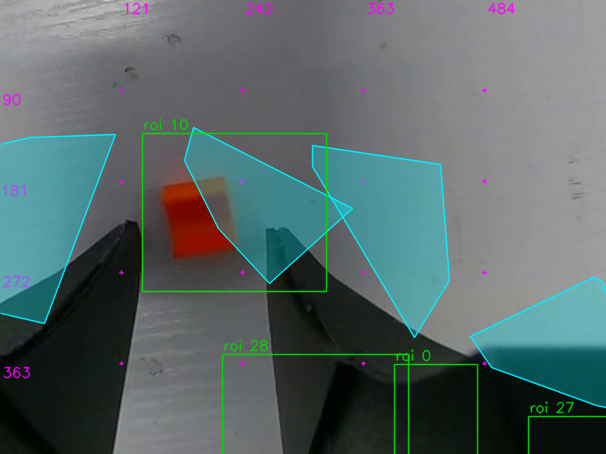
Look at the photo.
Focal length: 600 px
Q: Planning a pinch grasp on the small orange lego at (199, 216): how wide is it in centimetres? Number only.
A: 1.7
